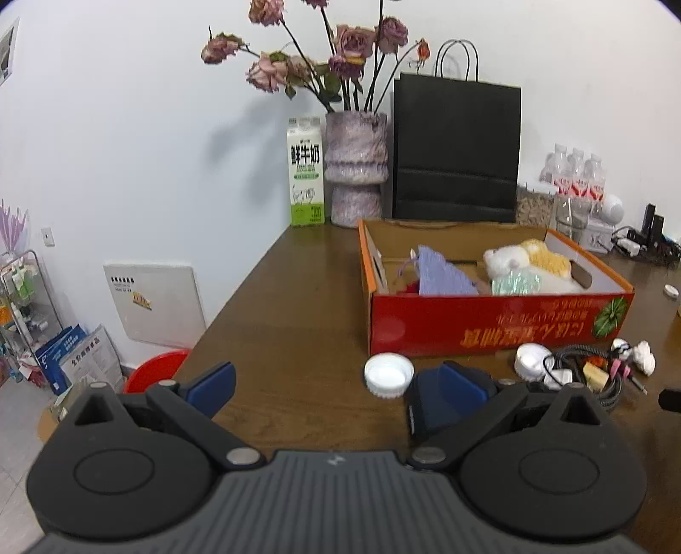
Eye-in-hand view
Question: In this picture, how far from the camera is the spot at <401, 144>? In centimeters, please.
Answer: 56.5 centimeters

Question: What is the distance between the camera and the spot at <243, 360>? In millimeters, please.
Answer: 297 millimeters

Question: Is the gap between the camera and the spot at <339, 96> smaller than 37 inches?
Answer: yes

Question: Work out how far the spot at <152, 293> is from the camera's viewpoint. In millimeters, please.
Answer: 952 millimeters

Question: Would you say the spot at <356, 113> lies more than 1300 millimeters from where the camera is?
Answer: no

